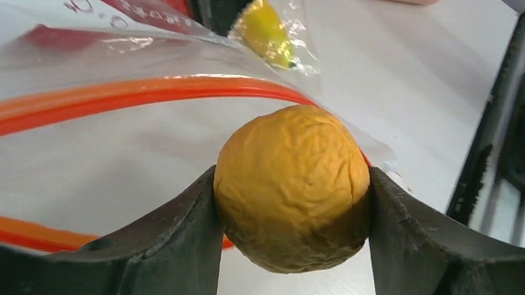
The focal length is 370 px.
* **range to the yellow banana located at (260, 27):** 28 cm.
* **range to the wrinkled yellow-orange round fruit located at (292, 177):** 11 cm.
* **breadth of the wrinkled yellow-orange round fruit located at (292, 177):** 5 cm.
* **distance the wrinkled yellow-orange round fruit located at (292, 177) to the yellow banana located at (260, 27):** 20 cm.
